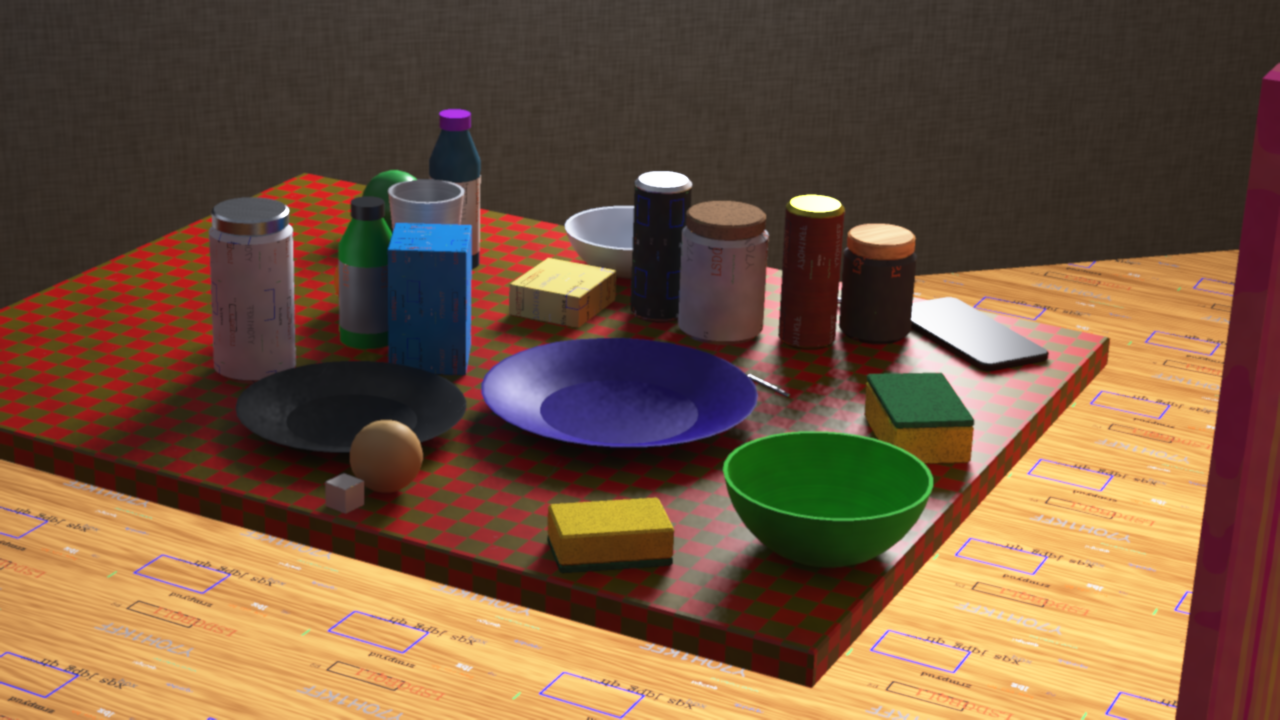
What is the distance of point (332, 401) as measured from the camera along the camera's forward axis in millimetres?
2027

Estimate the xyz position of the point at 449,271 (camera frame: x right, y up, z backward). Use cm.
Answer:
(-16.5, 7.7, -206.2)

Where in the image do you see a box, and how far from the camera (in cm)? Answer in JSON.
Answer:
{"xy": [562, 292], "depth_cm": 221.1}

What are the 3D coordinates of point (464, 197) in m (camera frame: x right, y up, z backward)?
(-0.171, 0.158, -2.315)

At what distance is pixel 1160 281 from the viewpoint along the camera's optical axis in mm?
5115

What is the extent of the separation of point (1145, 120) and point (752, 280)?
10.324ft

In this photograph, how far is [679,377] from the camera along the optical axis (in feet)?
6.849

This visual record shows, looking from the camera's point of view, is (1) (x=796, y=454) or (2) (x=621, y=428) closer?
(1) (x=796, y=454)

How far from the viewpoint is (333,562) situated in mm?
3780

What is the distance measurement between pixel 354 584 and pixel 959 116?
189.4 cm

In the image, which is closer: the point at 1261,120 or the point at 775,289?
the point at 1261,120

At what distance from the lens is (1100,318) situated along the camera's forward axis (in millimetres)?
4897

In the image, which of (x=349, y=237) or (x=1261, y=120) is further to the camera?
(x=349, y=237)

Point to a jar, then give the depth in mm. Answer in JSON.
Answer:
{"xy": [878, 284], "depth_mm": 2172}

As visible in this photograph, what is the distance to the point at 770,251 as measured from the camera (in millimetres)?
4966

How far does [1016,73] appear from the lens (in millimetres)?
4985

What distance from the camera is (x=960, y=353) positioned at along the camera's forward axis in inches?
85.56

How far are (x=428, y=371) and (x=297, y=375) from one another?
0.391ft

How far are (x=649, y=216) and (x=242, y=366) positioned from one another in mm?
402
